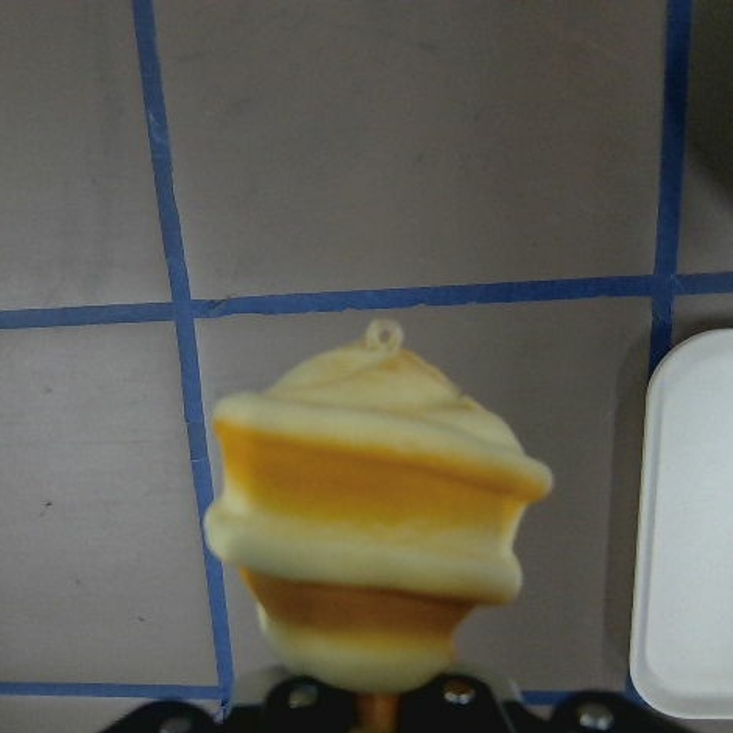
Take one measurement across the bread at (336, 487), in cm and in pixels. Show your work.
True span ≈ 4.9 cm
Edges: (248, 393), (461, 621)
Apparent span = √((461 - 248)² + (621 - 393)²) = 312 px
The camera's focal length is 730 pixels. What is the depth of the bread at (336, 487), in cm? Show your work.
Depth = focal length × true span / apparent span = 730 × 4.9 / 312 = 11.5 cm
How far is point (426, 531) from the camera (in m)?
0.109
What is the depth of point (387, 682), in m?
0.112
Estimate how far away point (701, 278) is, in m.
0.345
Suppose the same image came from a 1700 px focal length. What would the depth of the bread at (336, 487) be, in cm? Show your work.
Depth = focal length × true span / apparent span = 1700 × 4.9 / 312 = 26.7 cm
